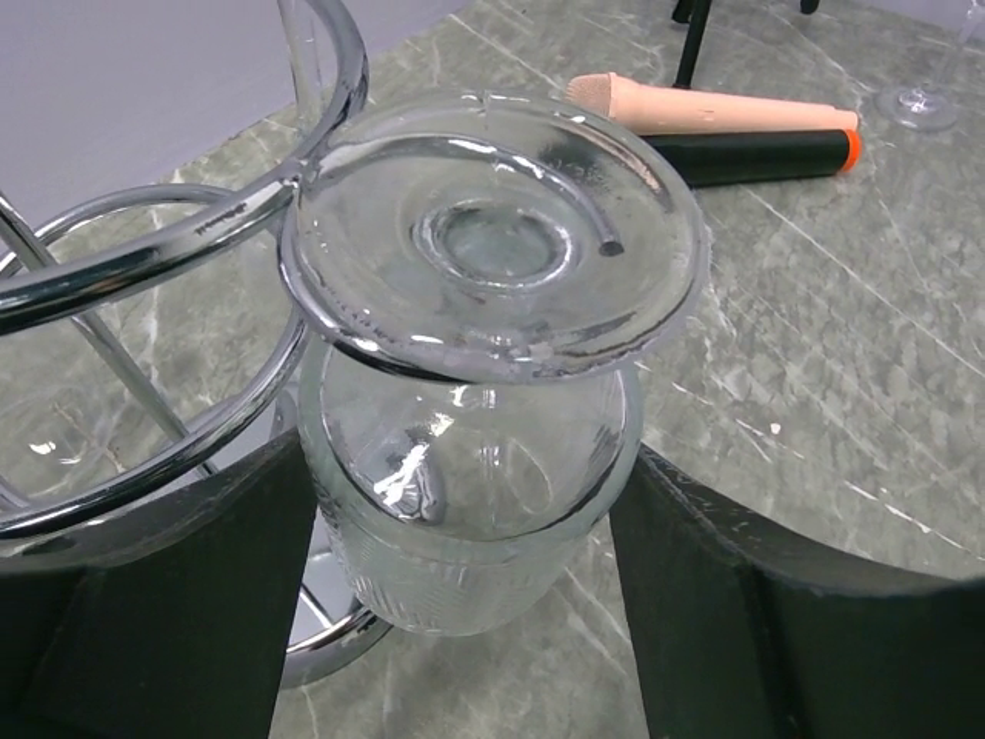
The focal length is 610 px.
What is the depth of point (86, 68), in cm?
38.0
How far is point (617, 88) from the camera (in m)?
0.45
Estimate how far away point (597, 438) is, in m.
0.12
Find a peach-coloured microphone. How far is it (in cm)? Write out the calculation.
Pixel: (644, 108)
Edges: (567, 95), (808, 130)
Apparent size = sqrt((808 - 567)^2 + (130 - 95)^2) = 244 px
True size: about 19.5 cm
Depth = focal length * true size / apparent size = 610 * 19.5 / 244 = 48.8 cm
